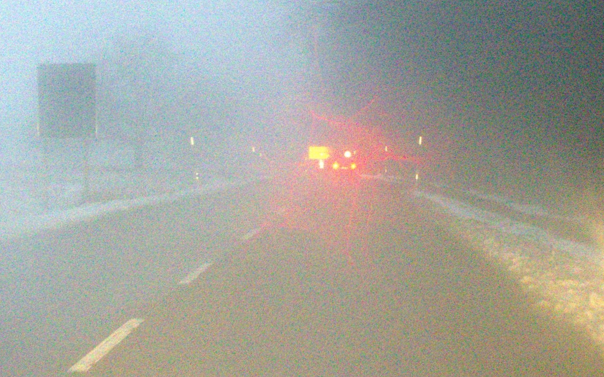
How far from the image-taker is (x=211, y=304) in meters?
14.2

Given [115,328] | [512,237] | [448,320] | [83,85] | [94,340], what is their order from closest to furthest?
[94,340], [115,328], [448,320], [512,237], [83,85]

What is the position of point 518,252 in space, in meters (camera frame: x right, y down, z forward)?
(2.91, 0.85, 20.96)

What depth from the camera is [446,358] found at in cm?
1102

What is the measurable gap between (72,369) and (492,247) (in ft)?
47.5

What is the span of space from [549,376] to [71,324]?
421 centimetres

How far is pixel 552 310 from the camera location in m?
14.4

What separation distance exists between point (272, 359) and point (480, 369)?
1439mm

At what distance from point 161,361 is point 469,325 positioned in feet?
11.4

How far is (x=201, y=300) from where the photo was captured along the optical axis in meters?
14.5

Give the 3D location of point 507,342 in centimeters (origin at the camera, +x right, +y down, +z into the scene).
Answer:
(159, 118, 1209)

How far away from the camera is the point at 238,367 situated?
1022cm

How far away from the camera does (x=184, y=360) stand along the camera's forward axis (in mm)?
10709

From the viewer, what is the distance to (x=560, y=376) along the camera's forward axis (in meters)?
10.2

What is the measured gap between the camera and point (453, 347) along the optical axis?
11581mm

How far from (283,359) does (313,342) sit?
102 centimetres

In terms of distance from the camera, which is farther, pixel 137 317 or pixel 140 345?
pixel 137 317

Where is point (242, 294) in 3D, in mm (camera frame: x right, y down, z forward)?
(-568, 1015, 15095)

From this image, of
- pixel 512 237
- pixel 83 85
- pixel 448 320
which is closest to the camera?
pixel 448 320

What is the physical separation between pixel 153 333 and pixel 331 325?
152 centimetres

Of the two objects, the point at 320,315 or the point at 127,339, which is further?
the point at 320,315

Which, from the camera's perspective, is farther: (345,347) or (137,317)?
(137,317)

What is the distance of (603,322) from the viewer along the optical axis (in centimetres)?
1292
